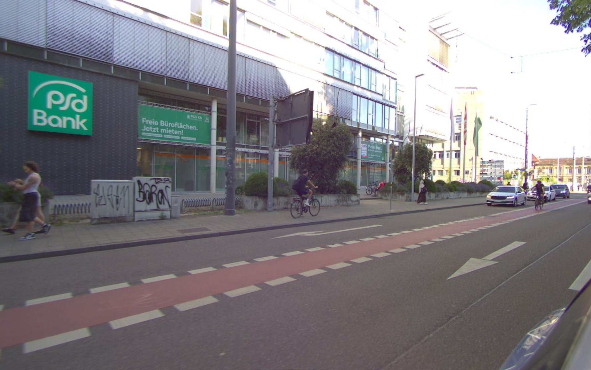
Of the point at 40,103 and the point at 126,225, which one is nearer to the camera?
the point at 126,225

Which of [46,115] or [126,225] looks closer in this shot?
[126,225]

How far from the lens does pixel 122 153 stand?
16874mm

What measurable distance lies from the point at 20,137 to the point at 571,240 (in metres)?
21.0

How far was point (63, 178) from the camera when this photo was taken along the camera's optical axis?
15191mm

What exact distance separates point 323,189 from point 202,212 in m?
7.69

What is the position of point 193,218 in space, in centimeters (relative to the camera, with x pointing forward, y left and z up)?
(1054, 338, -124)

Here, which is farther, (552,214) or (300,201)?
(552,214)

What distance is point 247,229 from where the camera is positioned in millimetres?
9610

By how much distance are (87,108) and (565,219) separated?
2259cm

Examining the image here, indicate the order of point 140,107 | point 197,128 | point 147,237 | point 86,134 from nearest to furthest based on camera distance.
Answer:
point 147,237 < point 86,134 < point 140,107 < point 197,128

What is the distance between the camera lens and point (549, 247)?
7.12 m

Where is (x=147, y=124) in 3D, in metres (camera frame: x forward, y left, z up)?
(18.25, 8.61, 3.27)

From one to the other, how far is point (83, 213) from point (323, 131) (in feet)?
36.1

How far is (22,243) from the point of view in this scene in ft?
22.3

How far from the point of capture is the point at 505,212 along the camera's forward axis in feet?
52.2

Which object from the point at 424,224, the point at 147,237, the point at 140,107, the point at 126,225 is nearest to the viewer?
the point at 147,237

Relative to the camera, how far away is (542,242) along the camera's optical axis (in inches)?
303

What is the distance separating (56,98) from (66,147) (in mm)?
2278

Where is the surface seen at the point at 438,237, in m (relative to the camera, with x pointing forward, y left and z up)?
(8.55, -4.12, -1.51)

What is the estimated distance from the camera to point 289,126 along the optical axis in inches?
519

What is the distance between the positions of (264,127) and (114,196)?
665 inches

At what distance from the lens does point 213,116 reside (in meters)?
20.6
